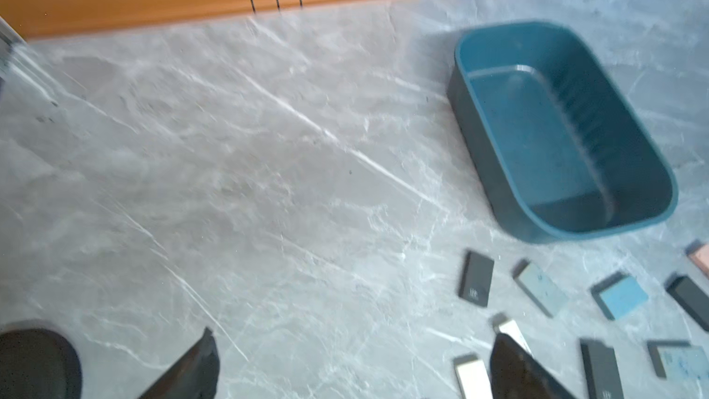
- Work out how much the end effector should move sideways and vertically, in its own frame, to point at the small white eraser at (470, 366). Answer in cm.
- right: 10.0 centimeters, down: 17.6 centimeters
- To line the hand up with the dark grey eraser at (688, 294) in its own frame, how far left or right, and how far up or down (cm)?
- right: 32.7 centimeters, down: 15.0 centimeters
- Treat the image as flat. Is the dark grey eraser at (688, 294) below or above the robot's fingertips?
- above
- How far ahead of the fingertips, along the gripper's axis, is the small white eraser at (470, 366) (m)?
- approximately 0.110 meters
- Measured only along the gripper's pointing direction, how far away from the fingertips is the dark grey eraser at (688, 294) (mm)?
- approximately 162 millimeters
